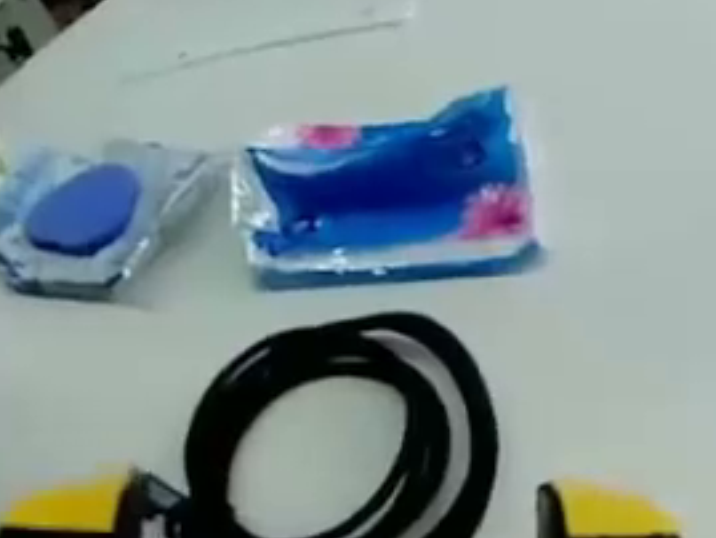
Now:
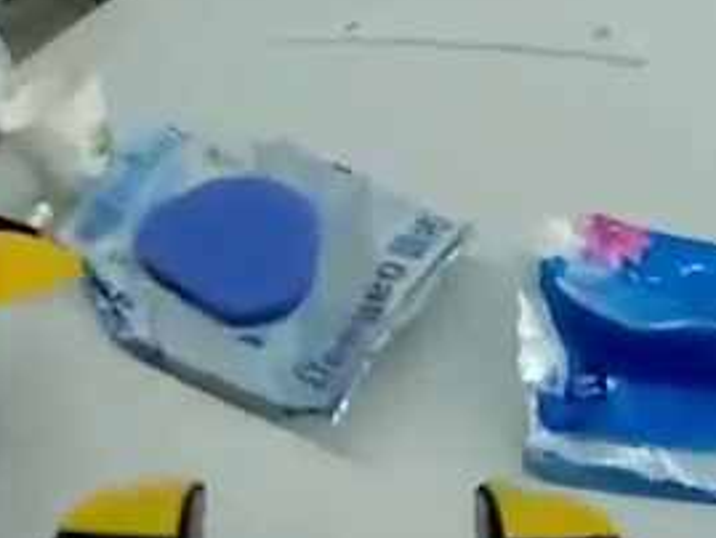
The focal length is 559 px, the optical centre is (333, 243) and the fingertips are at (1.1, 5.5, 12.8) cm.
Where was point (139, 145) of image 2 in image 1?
[25, 164]
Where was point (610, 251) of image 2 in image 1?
[326, 144]
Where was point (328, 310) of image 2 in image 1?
[138, 227]
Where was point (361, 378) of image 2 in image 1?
[143, 252]
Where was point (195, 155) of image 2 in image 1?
[63, 164]
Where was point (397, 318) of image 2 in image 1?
[167, 213]
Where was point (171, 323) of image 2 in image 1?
[46, 267]
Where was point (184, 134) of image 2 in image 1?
[56, 152]
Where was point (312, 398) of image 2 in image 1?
[115, 273]
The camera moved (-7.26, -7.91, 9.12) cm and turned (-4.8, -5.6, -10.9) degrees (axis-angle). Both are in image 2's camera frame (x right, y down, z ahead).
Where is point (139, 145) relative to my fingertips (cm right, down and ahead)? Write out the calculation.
Match in image 1: (25, 164)
Lens distortion: too large to triangulate
Estimated depth ≈ 31.7 cm
Right of the camera ≈ -11.6 cm
Down from the camera ≈ -5.9 cm
Offset = (right, down, depth) − fingertips = (-11.6, -5.9, 31.7) − (1.1, 5.5, 12.8) = (-12.7, -11.4, 18.9) cm
Between the fingers? no
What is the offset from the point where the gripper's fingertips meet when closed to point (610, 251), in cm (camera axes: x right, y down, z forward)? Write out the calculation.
Match in image 1: (326, 144)
Lens distortion: too large to triangulate
Estimated depth ≈ 20.5 cm
Right of the camera ≈ 11.1 cm
Down from the camera ≈ 0.3 cm
Offset = (right, down, depth) − fingertips = (11.1, 0.3, 20.5) − (1.1, 5.5, 12.8) = (10.0, -5.2, 7.7) cm
Between the fingers? no
